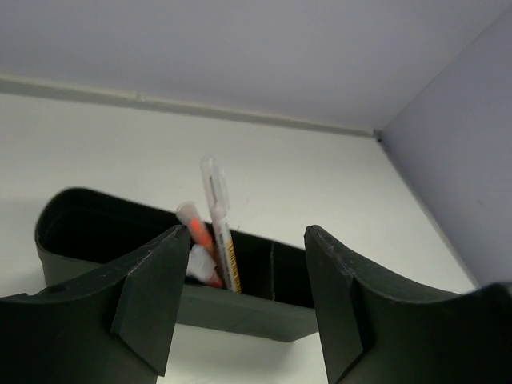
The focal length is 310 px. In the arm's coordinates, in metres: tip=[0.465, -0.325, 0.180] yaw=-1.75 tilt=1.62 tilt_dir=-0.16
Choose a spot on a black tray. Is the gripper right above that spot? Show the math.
Black tray: at (86, 228)
Spot straight below the gripper: (198, 290)
Error right in the image ~ -0.078 m
Error up in the image ~ 0.045 m
Image right, in the arm's axes = (cos(yaw), sin(yaw)) = (cos(-1.75), sin(-1.75)) = (-0.178, -0.984)
Image up, in the arm's axes = (-sin(yaw), cos(yaw)) = (0.984, -0.178)
Move = error right * image right + error up * image up = -0.078 * (-0.178, -0.984) + 0.045 * (0.984, -0.178) = (0.058, 0.069) m
Goal = tip + move = (0.465, -0.325) + (0.058, 0.069) = (0.523, -0.256) m
Distance to move = sqrt(0.058**2 + 0.069**2) = 0.090 m
Lined up (within 0.02 m)? 0.090 >= 0.02, so no
